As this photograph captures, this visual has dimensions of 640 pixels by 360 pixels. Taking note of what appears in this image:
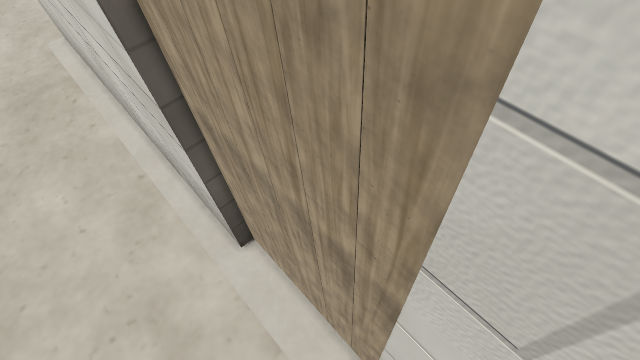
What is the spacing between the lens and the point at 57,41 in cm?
316.0

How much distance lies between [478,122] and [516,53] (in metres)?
0.07

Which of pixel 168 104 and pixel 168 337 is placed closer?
pixel 168 104

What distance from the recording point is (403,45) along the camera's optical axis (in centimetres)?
29.2

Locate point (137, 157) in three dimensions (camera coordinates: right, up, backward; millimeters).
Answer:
(-1188, 146, -2303)

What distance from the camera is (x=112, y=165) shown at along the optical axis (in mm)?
2283

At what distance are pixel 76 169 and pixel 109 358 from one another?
1.26 meters

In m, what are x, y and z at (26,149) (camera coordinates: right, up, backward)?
(-2.003, 0.208, -2.415)

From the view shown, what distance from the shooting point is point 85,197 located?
214.9 cm

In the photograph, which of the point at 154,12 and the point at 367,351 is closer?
the point at 154,12

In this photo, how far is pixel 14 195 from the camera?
86.32 inches

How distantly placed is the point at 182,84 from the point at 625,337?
3.452ft

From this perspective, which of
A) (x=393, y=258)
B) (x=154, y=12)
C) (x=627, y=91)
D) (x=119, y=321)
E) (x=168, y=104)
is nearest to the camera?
(x=627, y=91)

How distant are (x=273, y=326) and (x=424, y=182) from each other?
57.84 inches

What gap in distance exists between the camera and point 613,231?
0.15 meters

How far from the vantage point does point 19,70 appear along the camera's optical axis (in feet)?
9.68

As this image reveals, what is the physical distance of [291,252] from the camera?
1.27m

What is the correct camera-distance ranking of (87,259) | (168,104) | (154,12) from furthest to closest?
1. (87,259)
2. (168,104)
3. (154,12)

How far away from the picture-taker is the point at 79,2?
1032 mm

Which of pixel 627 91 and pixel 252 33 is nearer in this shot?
pixel 627 91

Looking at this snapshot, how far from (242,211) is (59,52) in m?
2.69

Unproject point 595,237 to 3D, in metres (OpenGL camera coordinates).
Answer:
(0.127, -0.027, -0.164)

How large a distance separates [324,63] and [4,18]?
4.59m
